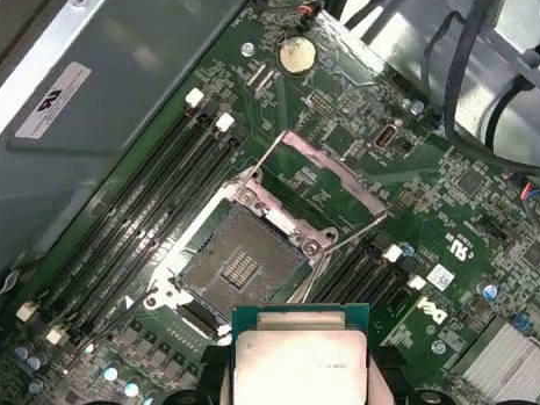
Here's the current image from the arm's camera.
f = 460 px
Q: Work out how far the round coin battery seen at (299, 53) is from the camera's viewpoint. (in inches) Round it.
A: 10 inches
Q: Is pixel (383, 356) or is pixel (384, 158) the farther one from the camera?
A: pixel (384, 158)
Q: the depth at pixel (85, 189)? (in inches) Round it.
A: 10 inches
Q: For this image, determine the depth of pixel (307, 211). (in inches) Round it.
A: 10 inches
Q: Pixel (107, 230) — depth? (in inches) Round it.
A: 10 inches
